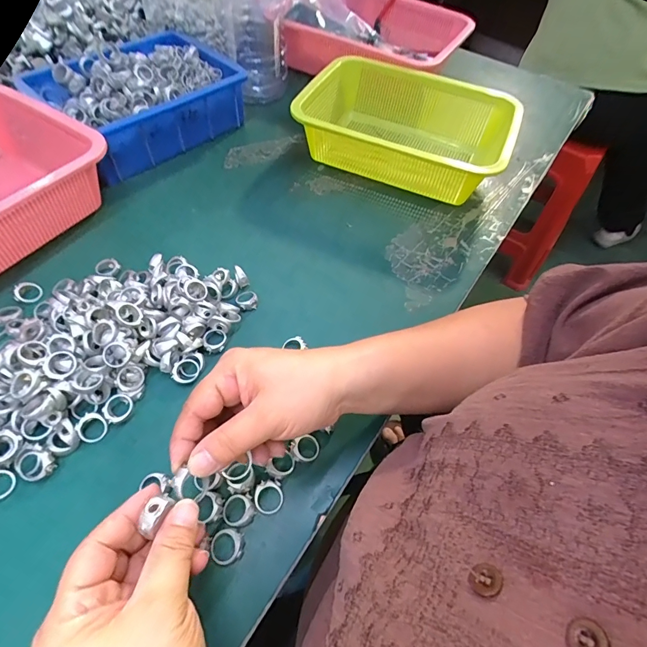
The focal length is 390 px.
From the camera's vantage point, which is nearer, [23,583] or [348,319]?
[23,583]

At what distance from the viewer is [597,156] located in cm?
112.0

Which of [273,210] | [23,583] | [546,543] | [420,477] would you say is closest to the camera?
[546,543]

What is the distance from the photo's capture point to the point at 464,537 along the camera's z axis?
176mm

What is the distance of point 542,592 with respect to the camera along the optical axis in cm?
14.7

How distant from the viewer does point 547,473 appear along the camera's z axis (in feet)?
0.552

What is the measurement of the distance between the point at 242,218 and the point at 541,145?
48.0 cm

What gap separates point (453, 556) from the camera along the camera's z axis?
0.564ft

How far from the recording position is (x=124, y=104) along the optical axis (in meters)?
0.448

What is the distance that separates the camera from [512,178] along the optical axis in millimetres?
544

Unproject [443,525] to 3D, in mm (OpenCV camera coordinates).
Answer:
(57, 96, 184)

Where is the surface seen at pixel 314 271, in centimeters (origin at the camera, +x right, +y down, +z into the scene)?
(-1.0, -5.7, 42.0)

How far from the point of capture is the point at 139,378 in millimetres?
330

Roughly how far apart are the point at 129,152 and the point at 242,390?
0.376 metres

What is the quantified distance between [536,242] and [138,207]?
133.4cm

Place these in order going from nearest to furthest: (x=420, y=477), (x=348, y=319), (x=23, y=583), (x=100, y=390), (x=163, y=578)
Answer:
(x=163, y=578), (x=420, y=477), (x=23, y=583), (x=100, y=390), (x=348, y=319)

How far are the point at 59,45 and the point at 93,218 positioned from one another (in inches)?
12.62

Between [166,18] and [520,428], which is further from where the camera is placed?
[166,18]

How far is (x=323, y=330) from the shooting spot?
392 mm

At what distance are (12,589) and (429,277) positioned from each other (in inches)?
16.91

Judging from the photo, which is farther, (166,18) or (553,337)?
(166,18)

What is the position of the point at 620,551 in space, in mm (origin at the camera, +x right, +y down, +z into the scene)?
(106, 81, 139)

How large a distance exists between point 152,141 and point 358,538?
486 mm
